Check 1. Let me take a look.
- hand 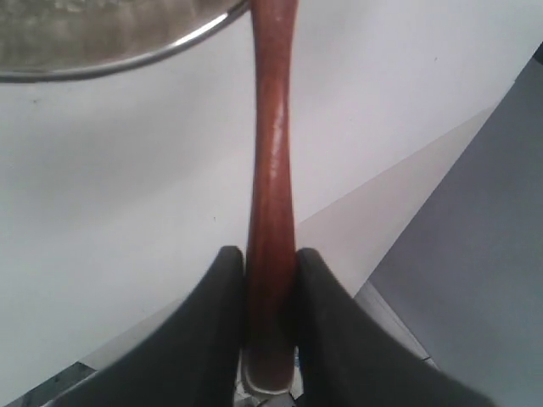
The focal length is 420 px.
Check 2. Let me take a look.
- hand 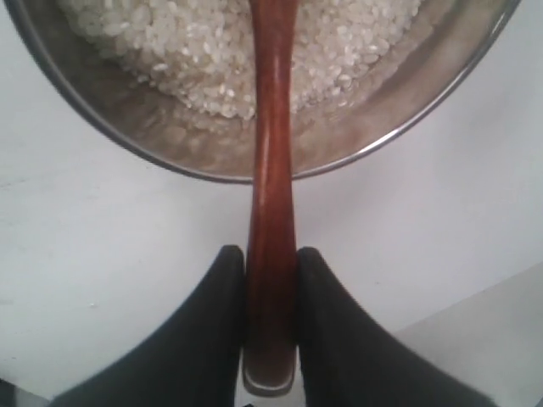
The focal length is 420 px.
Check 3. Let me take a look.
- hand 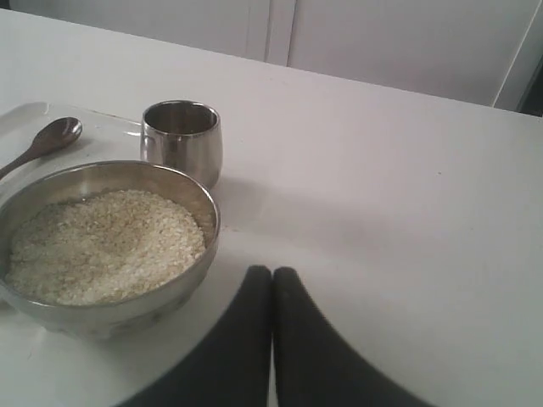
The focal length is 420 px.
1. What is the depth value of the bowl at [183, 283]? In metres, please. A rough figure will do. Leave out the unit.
0.26
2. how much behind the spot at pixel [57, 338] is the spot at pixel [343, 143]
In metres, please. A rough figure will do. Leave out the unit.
0.27
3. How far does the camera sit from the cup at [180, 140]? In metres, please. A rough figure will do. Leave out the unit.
0.36
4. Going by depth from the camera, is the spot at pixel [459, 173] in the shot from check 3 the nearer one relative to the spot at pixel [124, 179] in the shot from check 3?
no
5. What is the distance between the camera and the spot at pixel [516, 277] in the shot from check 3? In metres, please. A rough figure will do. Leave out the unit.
0.38
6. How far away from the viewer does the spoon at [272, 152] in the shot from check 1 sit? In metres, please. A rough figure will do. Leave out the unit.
0.11
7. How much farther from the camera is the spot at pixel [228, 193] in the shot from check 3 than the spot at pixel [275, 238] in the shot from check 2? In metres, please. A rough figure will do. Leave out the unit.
0.33
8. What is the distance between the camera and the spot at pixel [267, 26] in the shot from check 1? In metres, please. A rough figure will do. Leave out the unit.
0.10
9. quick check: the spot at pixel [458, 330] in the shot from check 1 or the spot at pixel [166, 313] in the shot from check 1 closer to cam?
spot at pixel [166, 313] in the shot from check 1
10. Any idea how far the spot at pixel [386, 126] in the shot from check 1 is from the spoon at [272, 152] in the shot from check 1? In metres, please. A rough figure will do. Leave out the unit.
0.36
